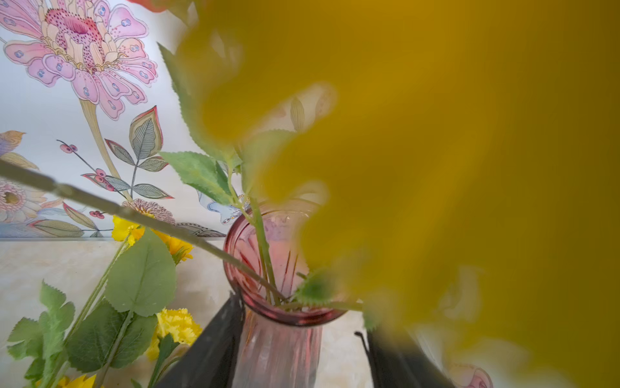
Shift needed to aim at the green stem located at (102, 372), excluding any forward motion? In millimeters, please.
191 mm left; 151 mm down
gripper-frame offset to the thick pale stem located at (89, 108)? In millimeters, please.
287 mm left; 45 mm up; 235 mm forward
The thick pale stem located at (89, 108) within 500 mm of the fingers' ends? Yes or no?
Yes
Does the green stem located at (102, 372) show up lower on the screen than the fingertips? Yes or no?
Yes
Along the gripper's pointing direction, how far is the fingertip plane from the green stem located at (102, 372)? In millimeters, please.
46 mm
